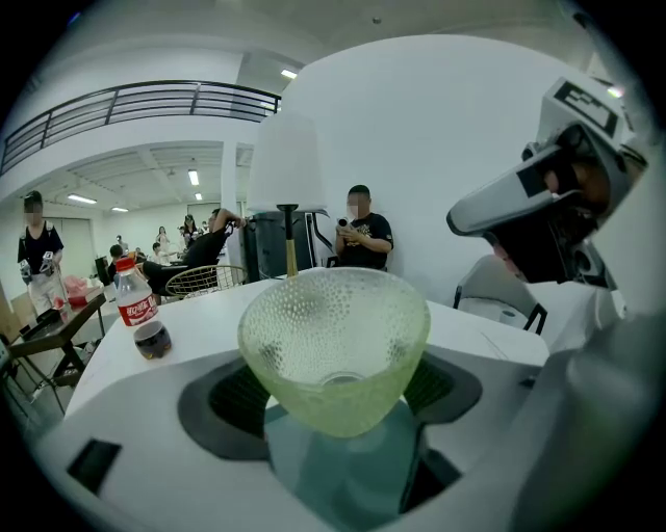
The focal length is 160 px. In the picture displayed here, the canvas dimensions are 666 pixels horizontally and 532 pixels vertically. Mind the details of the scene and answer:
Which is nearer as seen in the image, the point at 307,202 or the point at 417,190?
the point at 307,202

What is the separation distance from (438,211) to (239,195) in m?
7.193

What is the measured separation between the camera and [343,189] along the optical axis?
1509 mm

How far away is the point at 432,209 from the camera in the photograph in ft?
3.214

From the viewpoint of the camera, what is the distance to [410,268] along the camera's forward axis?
3.894 feet

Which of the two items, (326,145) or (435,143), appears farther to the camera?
(326,145)

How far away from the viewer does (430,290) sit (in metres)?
1.096

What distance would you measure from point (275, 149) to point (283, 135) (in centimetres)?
2.9

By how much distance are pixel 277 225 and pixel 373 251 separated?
764 millimetres

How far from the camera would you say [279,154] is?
0.694 ft

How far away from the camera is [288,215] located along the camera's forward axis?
11.66 inches

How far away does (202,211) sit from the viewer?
533.2 cm

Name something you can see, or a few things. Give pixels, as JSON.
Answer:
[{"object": "table", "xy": [479, 341]}, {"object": "cup", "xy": [334, 348]}]

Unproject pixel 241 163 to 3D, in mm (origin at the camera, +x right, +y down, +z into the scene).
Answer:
(-2050, -2293, 2828)

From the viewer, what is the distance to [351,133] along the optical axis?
130.0cm

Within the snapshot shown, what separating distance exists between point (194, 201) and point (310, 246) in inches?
268.03

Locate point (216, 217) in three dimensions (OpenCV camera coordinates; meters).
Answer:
(-1.168, -0.488, 1.317)

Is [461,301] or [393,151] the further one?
[393,151]
